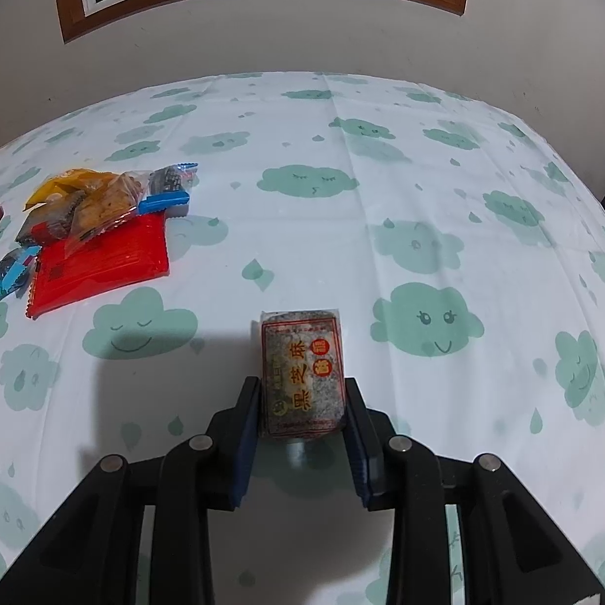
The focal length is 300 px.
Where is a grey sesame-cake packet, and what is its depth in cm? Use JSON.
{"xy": [302, 401], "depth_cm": 10.4}
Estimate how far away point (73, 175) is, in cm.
17.7
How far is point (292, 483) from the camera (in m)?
0.107
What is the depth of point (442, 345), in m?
0.141
